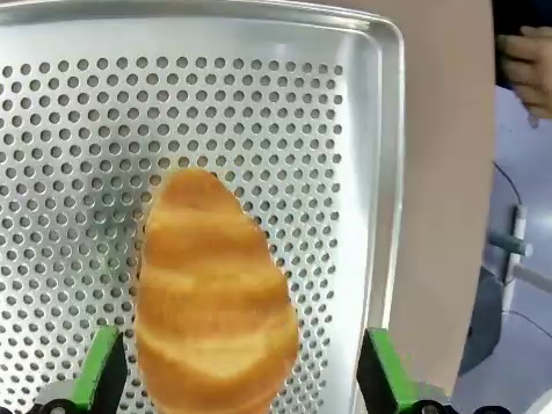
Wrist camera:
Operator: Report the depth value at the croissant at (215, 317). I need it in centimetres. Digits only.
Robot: 14.4
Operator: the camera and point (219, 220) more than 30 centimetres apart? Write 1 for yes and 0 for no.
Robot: 0
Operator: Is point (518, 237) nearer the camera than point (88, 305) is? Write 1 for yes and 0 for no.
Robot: 0
